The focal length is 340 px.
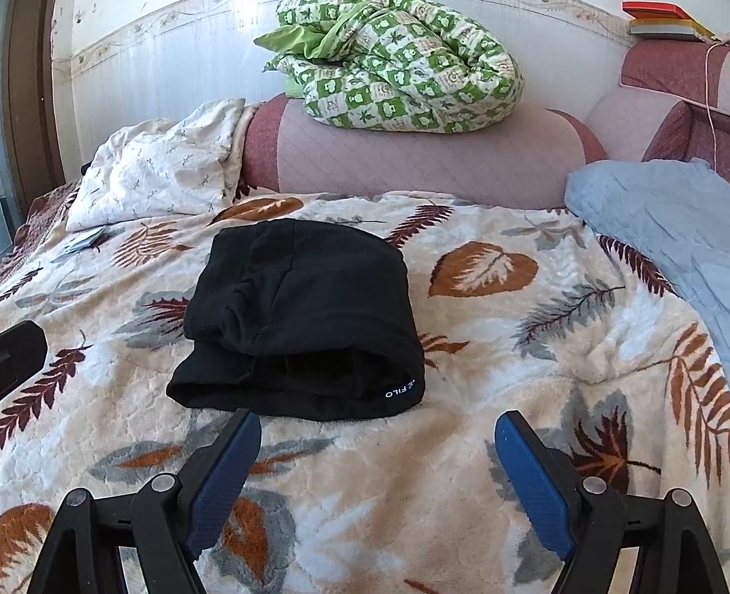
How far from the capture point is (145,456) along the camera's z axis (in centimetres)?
17.1

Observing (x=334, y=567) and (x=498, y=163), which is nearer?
(x=334, y=567)

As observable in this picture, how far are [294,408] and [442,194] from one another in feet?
1.704

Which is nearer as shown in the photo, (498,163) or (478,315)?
(478,315)

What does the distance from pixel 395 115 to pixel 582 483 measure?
1.947 feet

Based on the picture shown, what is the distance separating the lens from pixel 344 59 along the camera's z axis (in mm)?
555

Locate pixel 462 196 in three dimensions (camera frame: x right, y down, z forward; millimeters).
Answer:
(184, -193, 612)

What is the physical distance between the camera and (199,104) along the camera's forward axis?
2.643 feet

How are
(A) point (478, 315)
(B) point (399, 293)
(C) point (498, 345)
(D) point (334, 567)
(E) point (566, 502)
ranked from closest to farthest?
(E) point (566, 502), (D) point (334, 567), (B) point (399, 293), (C) point (498, 345), (A) point (478, 315)

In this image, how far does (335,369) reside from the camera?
0.213 m

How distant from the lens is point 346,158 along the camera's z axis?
1.975 ft

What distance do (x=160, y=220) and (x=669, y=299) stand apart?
2.416ft

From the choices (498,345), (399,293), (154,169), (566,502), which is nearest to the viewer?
(566,502)

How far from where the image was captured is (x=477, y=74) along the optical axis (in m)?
0.430

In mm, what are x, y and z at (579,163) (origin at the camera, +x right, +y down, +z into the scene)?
(436, -284, 561)

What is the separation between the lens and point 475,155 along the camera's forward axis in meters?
0.576

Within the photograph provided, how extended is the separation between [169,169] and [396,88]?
427 millimetres

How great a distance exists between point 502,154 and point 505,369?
0.496 m

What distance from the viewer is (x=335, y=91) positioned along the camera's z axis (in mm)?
519

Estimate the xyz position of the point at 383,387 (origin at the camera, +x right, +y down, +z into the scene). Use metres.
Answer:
(0.011, 0.058, 0.213)

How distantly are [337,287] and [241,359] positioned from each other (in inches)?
3.10

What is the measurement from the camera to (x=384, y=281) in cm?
23.9

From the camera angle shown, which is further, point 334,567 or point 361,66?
point 361,66
